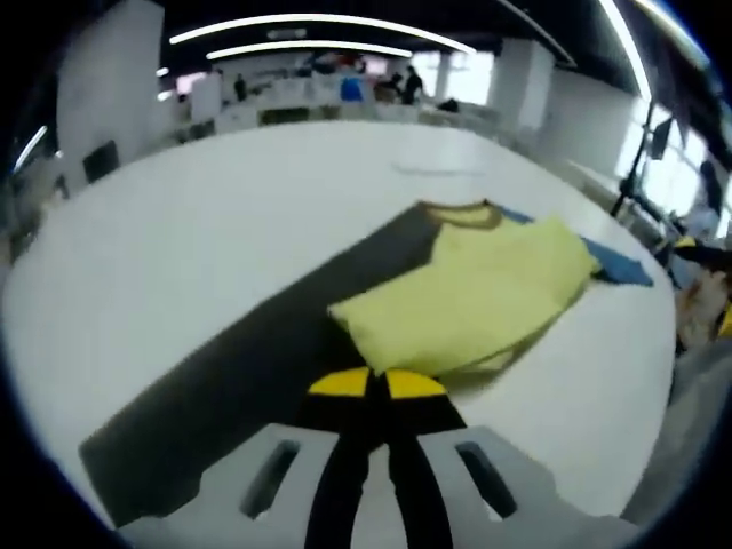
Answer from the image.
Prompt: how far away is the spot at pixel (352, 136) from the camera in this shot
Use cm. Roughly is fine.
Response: 61

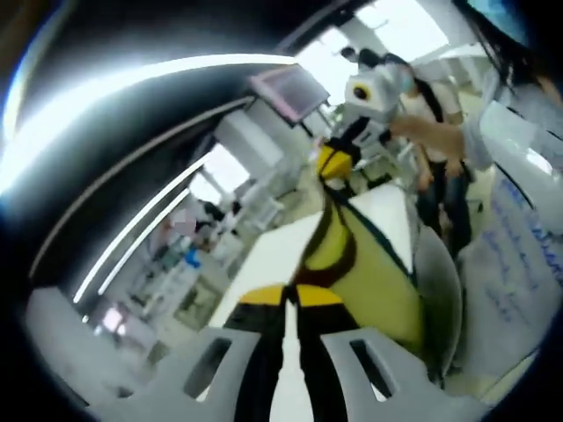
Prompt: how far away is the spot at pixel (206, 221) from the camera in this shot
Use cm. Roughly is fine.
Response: 451

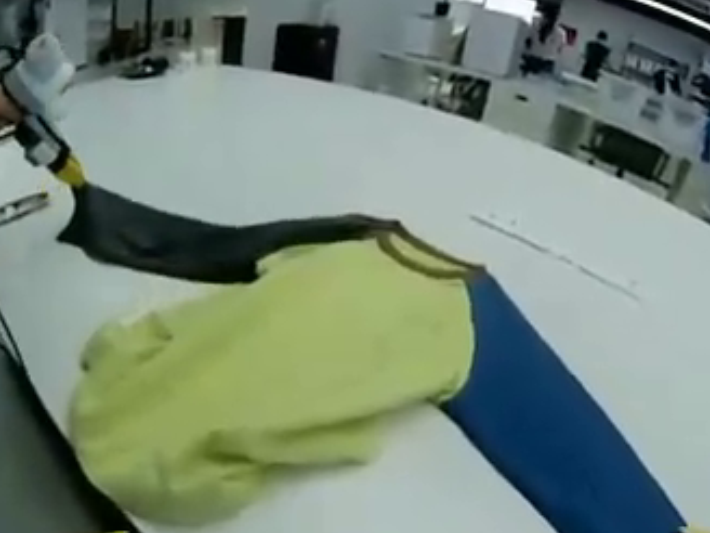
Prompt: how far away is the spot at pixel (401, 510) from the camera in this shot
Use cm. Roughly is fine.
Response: 26

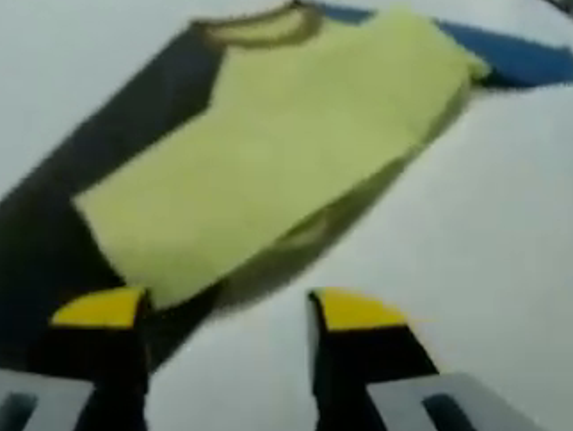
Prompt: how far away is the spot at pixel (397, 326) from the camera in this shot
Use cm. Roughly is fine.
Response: 9

